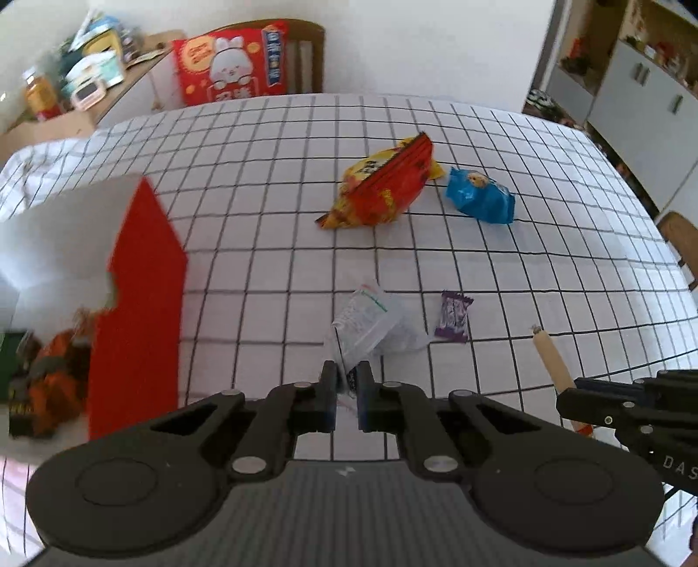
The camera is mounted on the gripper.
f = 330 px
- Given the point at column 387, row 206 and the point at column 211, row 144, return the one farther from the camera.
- The point at column 211, row 144 is more distant.
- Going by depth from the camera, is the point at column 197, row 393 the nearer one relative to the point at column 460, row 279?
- yep
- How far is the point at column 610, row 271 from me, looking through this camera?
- Maybe 29.7 cm.
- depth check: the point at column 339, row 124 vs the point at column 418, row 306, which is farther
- The point at column 339, row 124 is deeper.
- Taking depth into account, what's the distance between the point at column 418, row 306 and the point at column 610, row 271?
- Roughly 26.2 cm.
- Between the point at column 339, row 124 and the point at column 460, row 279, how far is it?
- I'd say 28.2 cm.
